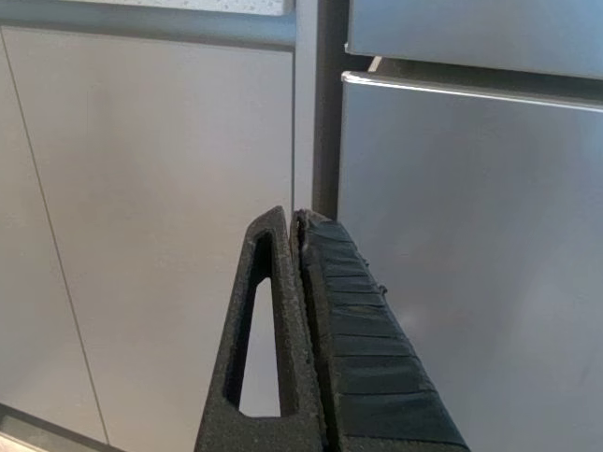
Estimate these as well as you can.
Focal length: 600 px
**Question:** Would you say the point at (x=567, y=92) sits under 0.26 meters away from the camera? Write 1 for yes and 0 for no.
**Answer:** 0

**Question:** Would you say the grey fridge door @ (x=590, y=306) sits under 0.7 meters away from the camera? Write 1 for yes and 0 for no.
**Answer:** 1

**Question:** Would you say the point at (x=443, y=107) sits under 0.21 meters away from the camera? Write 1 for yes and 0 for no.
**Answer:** 0

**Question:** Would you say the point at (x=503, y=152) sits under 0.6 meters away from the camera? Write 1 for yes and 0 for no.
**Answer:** 1

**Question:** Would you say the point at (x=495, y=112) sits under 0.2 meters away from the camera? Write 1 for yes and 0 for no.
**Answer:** 0

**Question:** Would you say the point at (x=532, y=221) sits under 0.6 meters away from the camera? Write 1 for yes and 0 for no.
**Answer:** 1

